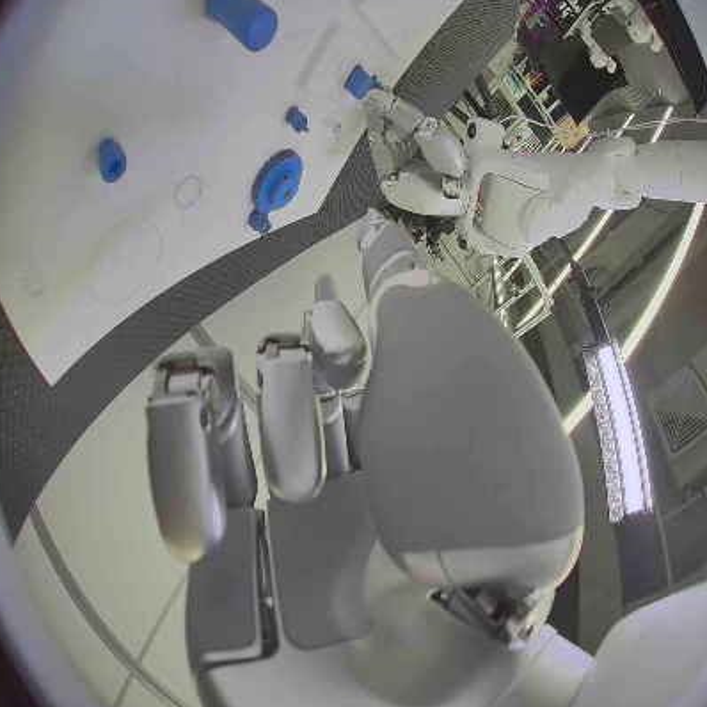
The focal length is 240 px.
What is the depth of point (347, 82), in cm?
18.4
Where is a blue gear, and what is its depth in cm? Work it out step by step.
Position in the image: (276, 183)
Endpoints: (263, 211), (293, 151)
Size in the image = sqrt((293 - 263)^2 + (211 - 151)^2) = 67 px
Actual size ≈ 6.0 cm
Depth = focal length * actual size / size in the image = 240 * 6.0 / 67 = 21.5 cm
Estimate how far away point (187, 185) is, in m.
0.128
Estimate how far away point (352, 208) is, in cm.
58.7
